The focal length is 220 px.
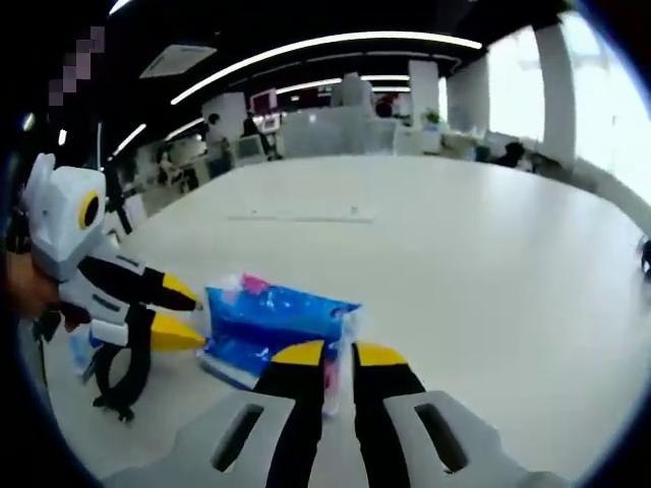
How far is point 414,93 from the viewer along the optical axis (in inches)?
154.20

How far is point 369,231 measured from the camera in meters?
0.303

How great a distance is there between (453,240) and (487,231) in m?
0.077

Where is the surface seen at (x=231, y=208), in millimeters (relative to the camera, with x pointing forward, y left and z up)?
(449, 238, 87)

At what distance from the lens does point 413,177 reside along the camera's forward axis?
508 millimetres

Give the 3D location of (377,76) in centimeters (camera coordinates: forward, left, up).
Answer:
(406.1, -105.6, 424.8)

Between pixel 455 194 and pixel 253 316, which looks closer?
pixel 253 316

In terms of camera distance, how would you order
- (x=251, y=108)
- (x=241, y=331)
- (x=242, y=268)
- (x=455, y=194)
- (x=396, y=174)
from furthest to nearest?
1. (x=251, y=108)
2. (x=396, y=174)
3. (x=455, y=194)
4. (x=242, y=268)
5. (x=241, y=331)

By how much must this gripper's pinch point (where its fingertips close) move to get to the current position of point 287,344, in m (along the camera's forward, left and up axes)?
(0.012, 0.046, -0.014)

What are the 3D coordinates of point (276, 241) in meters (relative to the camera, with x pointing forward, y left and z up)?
(0.305, 0.086, 0.008)

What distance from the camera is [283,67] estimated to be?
12.036 ft

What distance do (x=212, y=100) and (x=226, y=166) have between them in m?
2.598

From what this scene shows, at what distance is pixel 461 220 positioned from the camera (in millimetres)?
307

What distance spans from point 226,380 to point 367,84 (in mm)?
2692

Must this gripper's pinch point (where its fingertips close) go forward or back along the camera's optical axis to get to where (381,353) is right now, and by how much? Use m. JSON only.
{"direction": "back", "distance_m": 0.039}

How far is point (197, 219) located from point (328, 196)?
312mm

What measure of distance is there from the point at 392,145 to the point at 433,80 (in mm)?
3948

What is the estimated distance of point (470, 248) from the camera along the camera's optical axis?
244mm

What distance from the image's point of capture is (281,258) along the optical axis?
0.875 ft

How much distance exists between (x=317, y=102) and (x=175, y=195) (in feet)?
10.820

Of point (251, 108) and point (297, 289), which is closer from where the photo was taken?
point (297, 289)

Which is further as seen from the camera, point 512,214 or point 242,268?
point 512,214

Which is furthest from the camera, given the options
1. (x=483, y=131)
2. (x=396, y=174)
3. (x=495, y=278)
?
(x=483, y=131)

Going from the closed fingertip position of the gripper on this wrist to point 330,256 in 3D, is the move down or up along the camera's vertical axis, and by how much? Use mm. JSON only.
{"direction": "up", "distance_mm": 44}

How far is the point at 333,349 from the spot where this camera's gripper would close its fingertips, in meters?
0.018

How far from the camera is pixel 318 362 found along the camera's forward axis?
3.35 inches

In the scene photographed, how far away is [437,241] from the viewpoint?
265 millimetres
